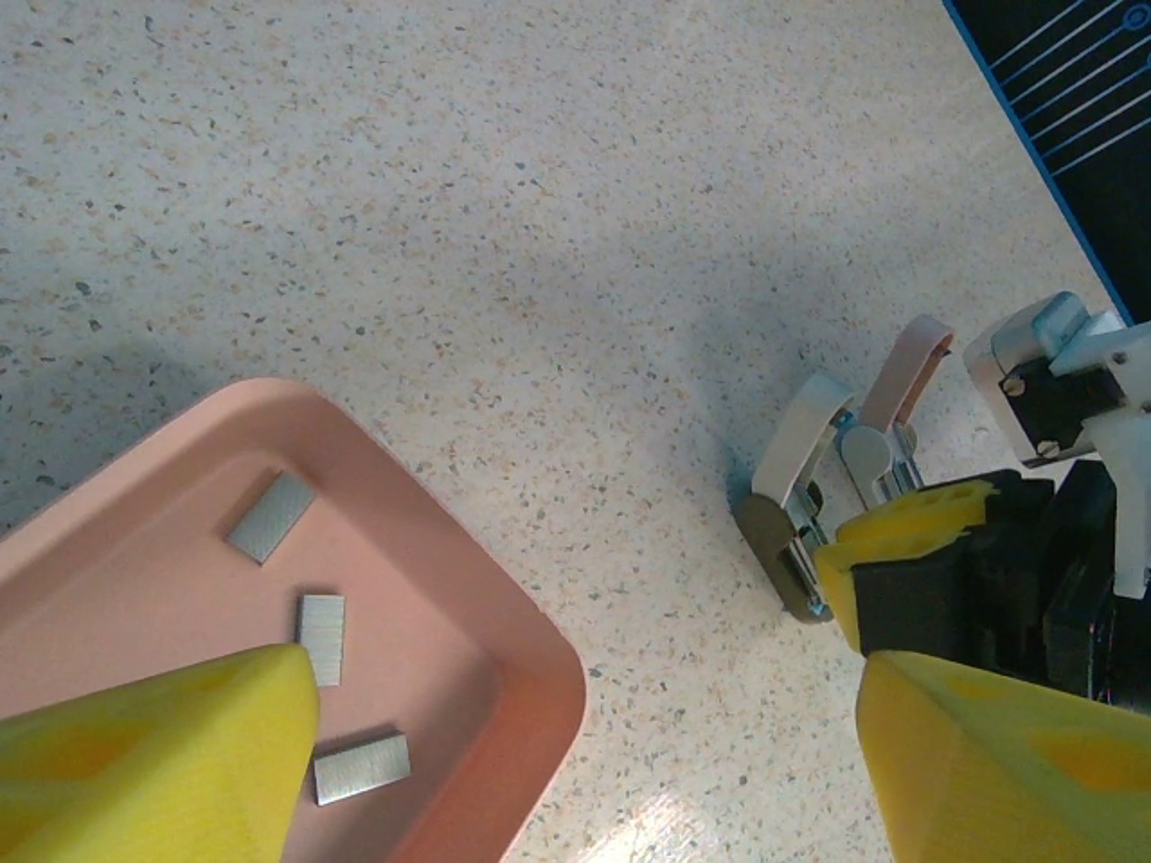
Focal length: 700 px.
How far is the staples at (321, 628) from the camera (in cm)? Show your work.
Actual size ≈ 2.6 cm
Opposite edges: (321, 594), (321, 687)
Size in pixels = 687 - 594 = 93 px
Distance from the camera = focal length * actual size / size in pixels = 700 * 2.6 / 93 = 19.6 cm
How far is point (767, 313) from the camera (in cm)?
34.9
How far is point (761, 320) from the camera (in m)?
0.345
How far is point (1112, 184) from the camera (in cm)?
58.3
